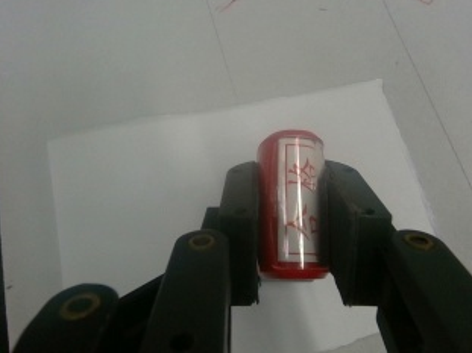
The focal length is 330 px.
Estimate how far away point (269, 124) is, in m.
0.150
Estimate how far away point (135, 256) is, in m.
0.131
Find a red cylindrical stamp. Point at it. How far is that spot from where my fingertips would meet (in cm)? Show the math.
Where the fingertips would meet: at (286, 190), depth: about 11.2 cm
Red cylindrical stamp: at (290, 150), depth: about 9.6 cm
Ahead = object depth - fingertip depth = 9.6 - 11.2 = -1.6 cm
Right of the fingertips: about 0.0 cm
Down from the fingertips: about -1.2 cm
Distance = sqrt(ahead^2 + right^2 + down^2) = sqrt((-1.6)^2 + 0.0^2 + (-1.2)^2) = 2.0 cm
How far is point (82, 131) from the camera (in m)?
0.145
